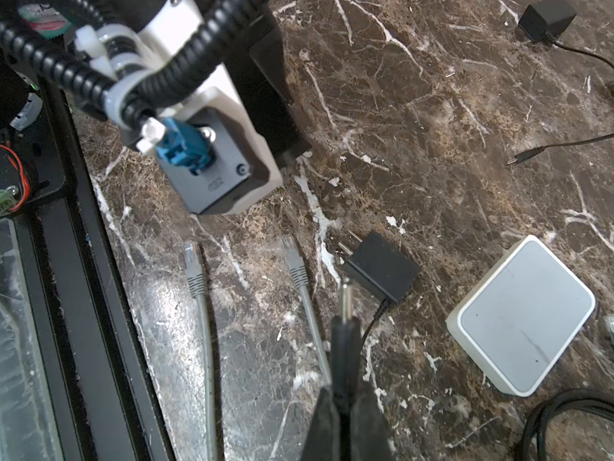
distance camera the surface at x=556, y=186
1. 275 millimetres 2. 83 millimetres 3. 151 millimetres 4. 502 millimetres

1. 275 millimetres

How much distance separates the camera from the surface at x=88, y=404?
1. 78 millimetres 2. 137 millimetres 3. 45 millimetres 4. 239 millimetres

4. 239 millimetres

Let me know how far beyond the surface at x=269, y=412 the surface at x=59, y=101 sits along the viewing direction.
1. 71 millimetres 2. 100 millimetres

2. 100 millimetres

